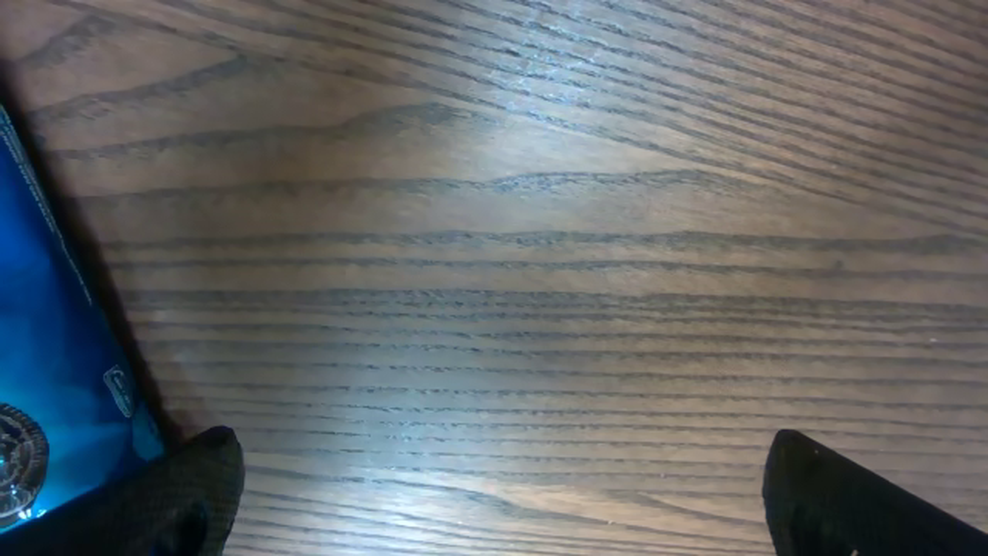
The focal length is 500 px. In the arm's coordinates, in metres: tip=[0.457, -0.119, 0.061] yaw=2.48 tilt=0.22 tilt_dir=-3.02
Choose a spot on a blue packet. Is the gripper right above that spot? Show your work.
Blue packet: at (45, 309)
Going straight down, the gripper lands at: (461, 323)
Gap right in the picture ~ -0.102 m
Gap up in the picture ~ 0.017 m
Picture right, in the arm's axes = (cos(yaw), sin(yaw)) = (cos(2.48), sin(2.48)) = (-0.789, 0.614)
Picture up, in the arm's axes = (-sin(yaw), cos(yaw)) = (-0.614, -0.789)
Move = gap right * picture right + gap up * picture up = -0.102 * (-0.789, 0.614) + 0.017 * (-0.614, -0.789) = (0.070, -0.076) m
Goal = tip + move = (0.457, -0.119) + (0.070, -0.076) = (0.527, -0.195) m
Distance to move = sqrt(0.070**2 + (-0.076)**2) = 0.103 m
Lined up (within 0.02 m)? 0.103 >= 0.02, so no
